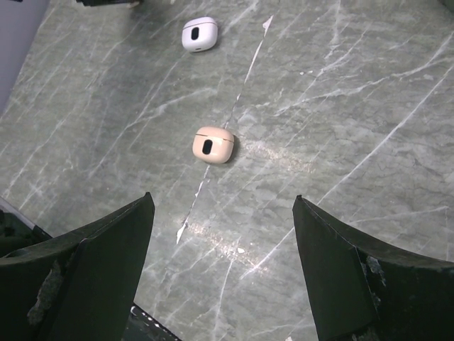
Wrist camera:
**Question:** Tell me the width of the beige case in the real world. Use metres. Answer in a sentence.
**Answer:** The real-world width of the beige case is close to 0.051 m.

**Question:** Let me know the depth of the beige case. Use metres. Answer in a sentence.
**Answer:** The camera sees the beige case at a depth of 0.343 m.

